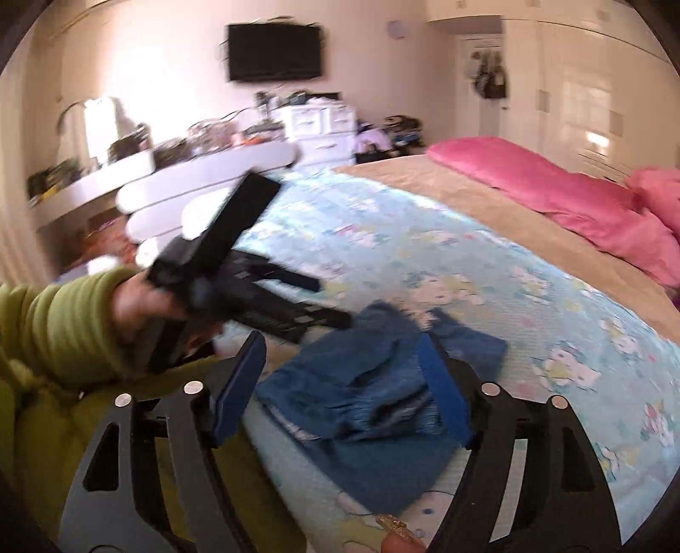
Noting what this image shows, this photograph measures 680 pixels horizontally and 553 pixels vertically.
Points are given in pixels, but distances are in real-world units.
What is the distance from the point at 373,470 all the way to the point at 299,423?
8.7 centimetres

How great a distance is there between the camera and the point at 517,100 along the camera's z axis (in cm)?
174.0

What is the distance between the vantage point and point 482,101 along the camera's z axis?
8.035 ft

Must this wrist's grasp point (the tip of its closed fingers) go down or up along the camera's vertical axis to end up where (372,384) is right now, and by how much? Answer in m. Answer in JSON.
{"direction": "down", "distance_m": 0.081}

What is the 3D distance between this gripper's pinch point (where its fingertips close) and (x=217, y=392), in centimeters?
7.0

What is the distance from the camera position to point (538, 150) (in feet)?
5.94

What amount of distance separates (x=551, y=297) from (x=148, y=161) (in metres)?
1.78

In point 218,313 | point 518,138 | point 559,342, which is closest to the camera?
point 218,313

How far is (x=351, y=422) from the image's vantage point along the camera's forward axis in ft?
0.73

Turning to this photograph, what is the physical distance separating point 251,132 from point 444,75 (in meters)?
2.65

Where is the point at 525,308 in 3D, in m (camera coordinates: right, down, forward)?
(0.302, 0.059, 0.345)

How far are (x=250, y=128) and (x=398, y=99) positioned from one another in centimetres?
164.4

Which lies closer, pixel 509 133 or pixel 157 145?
pixel 157 145

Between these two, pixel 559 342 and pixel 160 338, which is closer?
pixel 160 338

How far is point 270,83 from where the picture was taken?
1.58 m

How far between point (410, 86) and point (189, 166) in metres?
2.40

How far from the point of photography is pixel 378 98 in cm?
214.9

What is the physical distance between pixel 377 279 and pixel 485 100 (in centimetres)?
343.5

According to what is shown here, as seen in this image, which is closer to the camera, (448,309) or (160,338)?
(160,338)

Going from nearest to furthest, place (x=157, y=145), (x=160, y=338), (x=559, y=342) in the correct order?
(x=160, y=338)
(x=559, y=342)
(x=157, y=145)

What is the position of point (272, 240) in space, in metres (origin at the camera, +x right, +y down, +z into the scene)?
(-0.146, -0.069, 0.562)

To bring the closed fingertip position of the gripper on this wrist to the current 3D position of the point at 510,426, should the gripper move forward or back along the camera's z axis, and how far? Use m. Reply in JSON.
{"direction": "back", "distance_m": 0.075}

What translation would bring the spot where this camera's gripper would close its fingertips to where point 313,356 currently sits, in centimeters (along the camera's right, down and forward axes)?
(-3.1, 6.1, 16.3)

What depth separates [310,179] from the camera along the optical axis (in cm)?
95.5

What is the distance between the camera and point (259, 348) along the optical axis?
104 mm

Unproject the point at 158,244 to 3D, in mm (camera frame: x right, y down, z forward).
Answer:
(-1122, -171, 1344)

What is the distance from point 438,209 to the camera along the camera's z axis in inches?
26.92
